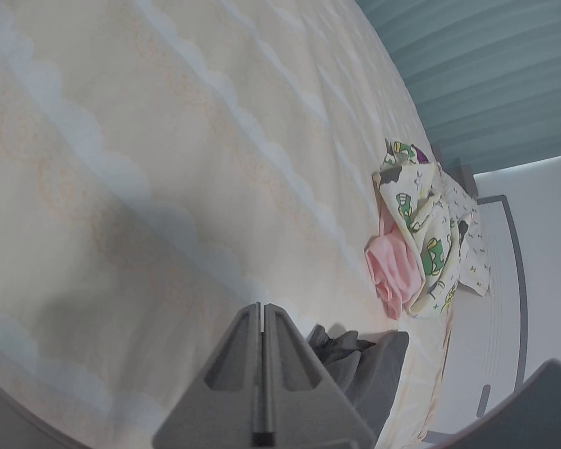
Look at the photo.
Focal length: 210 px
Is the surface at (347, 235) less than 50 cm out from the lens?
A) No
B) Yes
B) Yes
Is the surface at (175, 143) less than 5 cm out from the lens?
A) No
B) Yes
A) No
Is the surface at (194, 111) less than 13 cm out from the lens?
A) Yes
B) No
A) Yes
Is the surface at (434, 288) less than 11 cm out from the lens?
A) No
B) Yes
A) No
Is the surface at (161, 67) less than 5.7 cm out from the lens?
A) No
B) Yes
A) No
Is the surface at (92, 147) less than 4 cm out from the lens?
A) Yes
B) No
B) No
